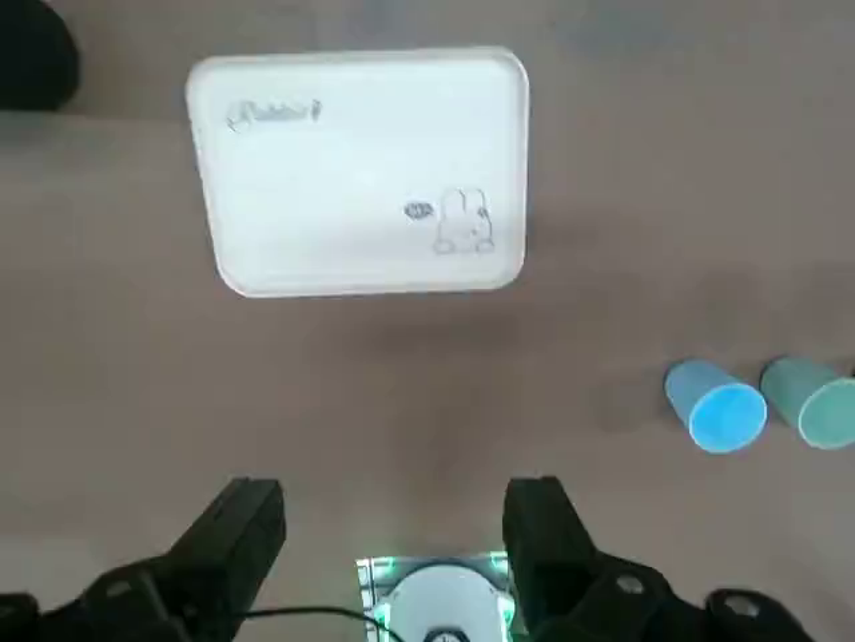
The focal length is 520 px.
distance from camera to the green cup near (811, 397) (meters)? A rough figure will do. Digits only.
0.51
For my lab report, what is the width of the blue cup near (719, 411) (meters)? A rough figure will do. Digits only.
0.07
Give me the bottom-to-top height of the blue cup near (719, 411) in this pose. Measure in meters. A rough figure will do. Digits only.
0.08
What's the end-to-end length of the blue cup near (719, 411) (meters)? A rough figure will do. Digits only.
0.10
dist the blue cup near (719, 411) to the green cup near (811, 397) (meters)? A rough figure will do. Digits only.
0.09
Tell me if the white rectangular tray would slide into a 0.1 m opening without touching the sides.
No.
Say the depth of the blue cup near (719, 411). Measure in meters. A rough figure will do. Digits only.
0.51
